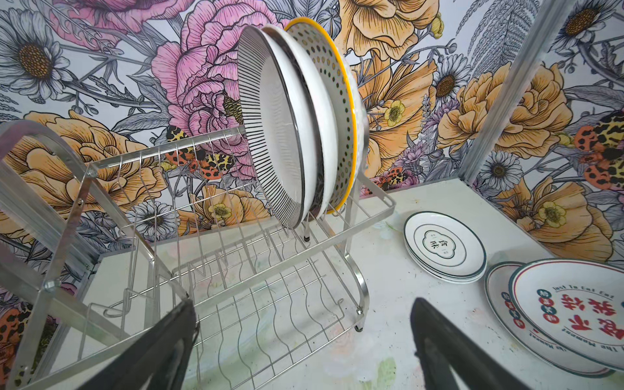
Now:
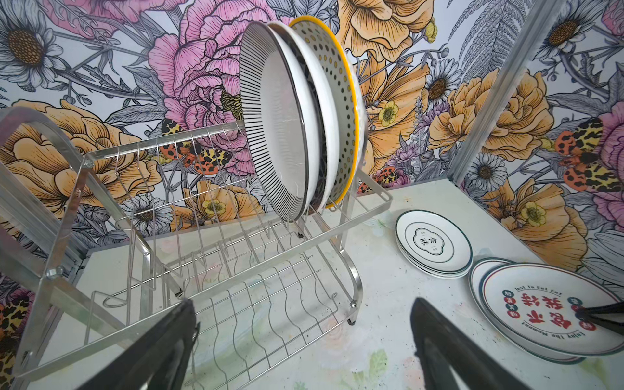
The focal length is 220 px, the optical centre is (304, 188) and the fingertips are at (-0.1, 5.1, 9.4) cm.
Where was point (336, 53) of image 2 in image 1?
[333, 54]
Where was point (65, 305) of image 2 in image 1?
[65, 315]
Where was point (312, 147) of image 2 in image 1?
[308, 152]
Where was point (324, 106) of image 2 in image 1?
[319, 109]
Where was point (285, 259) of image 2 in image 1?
[291, 264]
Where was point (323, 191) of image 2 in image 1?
[322, 197]
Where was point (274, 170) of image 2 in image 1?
[275, 175]
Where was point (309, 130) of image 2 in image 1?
[304, 135]
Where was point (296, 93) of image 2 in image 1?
[289, 98]
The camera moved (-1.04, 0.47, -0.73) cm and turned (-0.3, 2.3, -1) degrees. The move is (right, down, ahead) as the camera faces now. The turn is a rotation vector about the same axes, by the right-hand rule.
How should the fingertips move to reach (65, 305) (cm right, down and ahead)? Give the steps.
Same point in image 1: (65, 315)
Lens distortion: small
Corrected for the turn = (65, 315) rotated by (0.3, -2.3, 1) degrees = (43, 315)
Parallax in x = 43 - 65 = -22 px
Pixels from centre = 43 - 304 = -261 px
Depth = (focal length × move right - pixels from centre × move ahead) / parallax = (220 × (-1.04) - (-261) × (-0.73)) / (-22) = (-228.8 - 190.53) / (-22) = -419.33 / (-22) = 19.1 cm
Right of the camera ≈ -20.7 cm
Down from the camera ≈ 9.6 cm
Offset = (right, down, depth) - fingertips = (-20.7, 9.6, 19.1) - (-0.1, 5.1, 9.4) = (-20.6, 4.5, 9.7) cm
If I closed now, would that point be between the fingertips? no
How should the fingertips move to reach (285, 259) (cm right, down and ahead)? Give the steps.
Same point in image 1: (291, 264)
Lens distortion: small
Corrected for the turn = (291, 264) rotated by (0.3, -2.3, 1) degrees = (281, 263)
Parallax in x = 281 - 285 = -4 px, too small to triangulate
Estimated depth ≈ 18.8 cm
Right of the camera ≈ -1.6 cm
Down from the camera ≈ 5.7 cm
Offset = (right, down, depth) - fingertips = (-1.6, 5.7, 18.8) - (-0.1, 5.1, 9.4) = (-1.5, 0.6, 9.4) cm
If I closed now, would that point be between the fingertips? no
